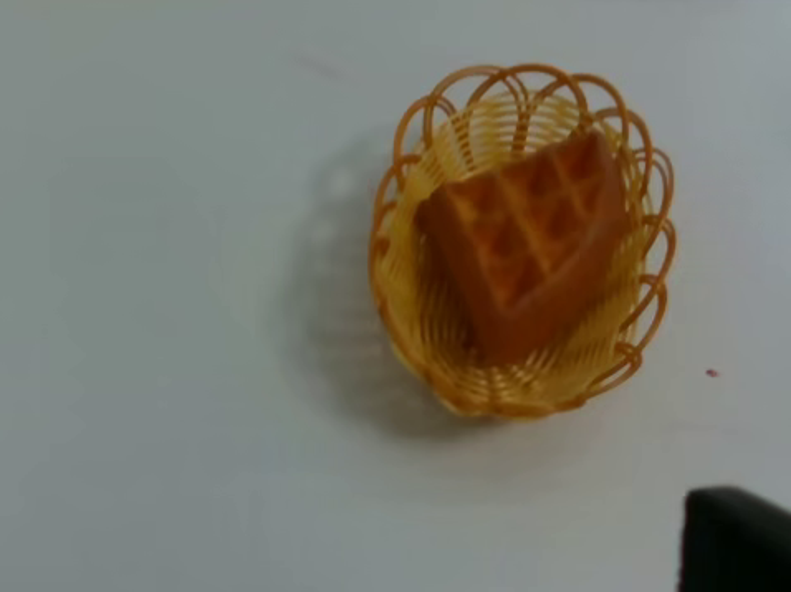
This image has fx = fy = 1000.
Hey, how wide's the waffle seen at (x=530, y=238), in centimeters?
7.4cm

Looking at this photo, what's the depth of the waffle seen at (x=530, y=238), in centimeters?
39.2cm

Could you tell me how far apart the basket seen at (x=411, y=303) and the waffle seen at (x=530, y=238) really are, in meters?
0.052m

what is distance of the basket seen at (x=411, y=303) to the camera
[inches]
15.9in

